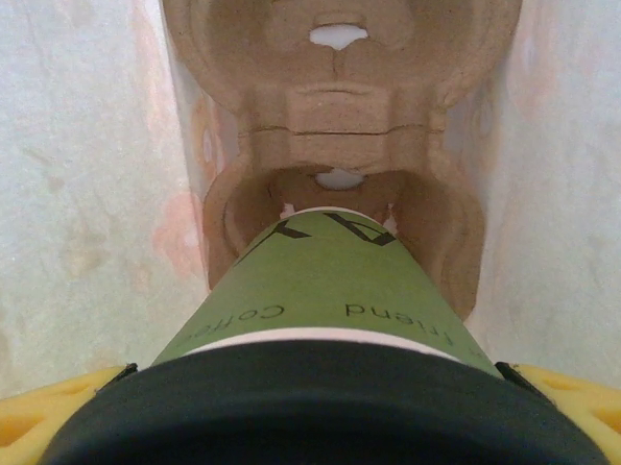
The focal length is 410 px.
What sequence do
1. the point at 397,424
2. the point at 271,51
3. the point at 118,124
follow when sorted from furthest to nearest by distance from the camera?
the point at 118,124 > the point at 271,51 > the point at 397,424

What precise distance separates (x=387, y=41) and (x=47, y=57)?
0.472 feet

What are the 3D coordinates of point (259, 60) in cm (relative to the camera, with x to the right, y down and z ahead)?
(-2.1, -6.9, 16.5)

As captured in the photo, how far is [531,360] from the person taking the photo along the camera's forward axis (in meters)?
0.222

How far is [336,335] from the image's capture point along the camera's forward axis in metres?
0.067

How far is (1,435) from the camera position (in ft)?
0.228

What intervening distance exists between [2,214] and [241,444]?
0.738 ft

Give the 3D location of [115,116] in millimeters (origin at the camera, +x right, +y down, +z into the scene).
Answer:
(-90, -53, 187)

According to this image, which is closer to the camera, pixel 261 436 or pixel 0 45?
pixel 261 436

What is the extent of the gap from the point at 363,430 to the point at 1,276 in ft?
0.853

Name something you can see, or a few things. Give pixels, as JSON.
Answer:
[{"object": "lidded green cup", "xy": [313, 284]}, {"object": "cardboard carrier", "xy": [338, 116]}]

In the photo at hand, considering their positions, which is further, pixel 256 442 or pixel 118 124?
pixel 118 124

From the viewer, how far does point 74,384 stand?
0.080 m

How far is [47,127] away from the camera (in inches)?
7.54

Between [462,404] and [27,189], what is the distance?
0.230 m

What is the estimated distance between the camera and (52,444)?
0.199 feet

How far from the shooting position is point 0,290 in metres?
0.240

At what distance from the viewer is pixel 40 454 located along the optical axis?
60 mm
